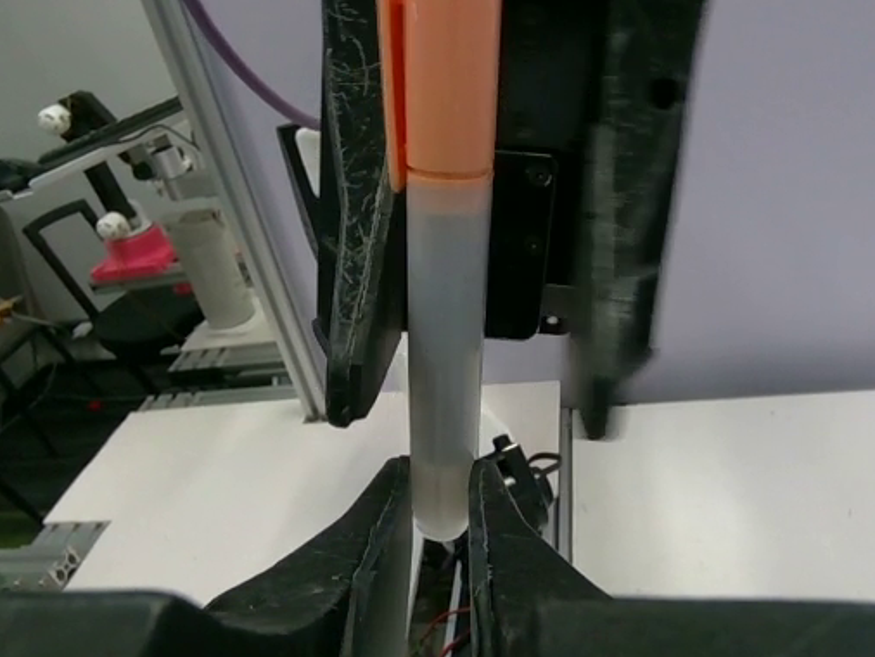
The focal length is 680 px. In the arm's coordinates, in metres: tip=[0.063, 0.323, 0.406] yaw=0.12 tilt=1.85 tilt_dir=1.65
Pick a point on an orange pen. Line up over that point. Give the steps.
Orange pen: pixel (440, 23)
Going straight down, the gripper lands at: (441, 476)
Offset right in the picture ≈ 0.016 m
Offset up in the picture ≈ -0.001 m
Picture right, in the arm's axes = (cos(yaw), sin(yaw)) = (cos(0.12), sin(0.12)) = (0.993, 0.120)
Picture up, in the arm's axes = (-sin(yaw), cos(yaw)) = (-0.120, 0.993)
Move = offset right × picture right + offset up × picture up = 0.016 × (0.993, 0.120) + (-0.001) × (-0.120, 0.993) = (0.016, 0.001) m
Goal = tip + move = (0.063, 0.323) + (0.016, 0.001) = (0.079, 0.324) m
Length of the move = √(0.016² + 0.001²) = 0.016 m
Lined up already (within 0.02 m)? 0.016 < 0.02, so yes
